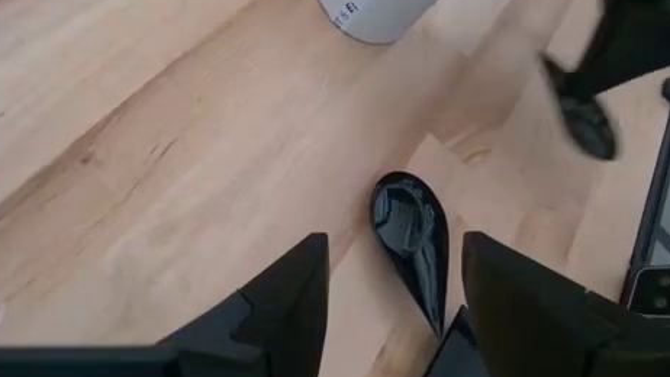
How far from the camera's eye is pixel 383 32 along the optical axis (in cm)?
30.0

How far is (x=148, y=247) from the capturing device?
0.224m

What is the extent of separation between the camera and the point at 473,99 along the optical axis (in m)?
0.339

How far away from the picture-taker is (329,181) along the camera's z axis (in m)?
0.272

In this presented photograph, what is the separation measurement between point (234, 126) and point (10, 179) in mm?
104

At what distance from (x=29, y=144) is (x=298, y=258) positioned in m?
0.185

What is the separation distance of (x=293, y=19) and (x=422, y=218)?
148 millimetres

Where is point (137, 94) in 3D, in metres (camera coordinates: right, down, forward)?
(-0.101, -0.048, 0.242)

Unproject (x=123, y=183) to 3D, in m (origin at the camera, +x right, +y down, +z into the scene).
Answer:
(-0.100, -0.003, 0.228)

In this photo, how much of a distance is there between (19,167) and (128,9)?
100mm

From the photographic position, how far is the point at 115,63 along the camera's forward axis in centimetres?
24.2

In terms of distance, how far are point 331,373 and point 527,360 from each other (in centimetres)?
18.3

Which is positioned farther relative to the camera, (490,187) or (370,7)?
(490,187)

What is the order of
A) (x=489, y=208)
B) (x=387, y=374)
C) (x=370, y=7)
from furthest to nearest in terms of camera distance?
(x=489, y=208), (x=370, y=7), (x=387, y=374)

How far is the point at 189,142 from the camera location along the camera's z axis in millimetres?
246

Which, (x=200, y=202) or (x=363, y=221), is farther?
(x=363, y=221)

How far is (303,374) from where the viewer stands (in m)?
0.080

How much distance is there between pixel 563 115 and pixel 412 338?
0.201m

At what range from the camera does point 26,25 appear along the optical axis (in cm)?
23.0

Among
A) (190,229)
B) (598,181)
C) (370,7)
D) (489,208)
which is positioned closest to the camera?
(190,229)

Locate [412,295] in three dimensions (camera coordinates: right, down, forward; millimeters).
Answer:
(42, 57, 253)

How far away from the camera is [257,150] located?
0.852 ft

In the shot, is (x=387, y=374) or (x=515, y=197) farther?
(x=515, y=197)
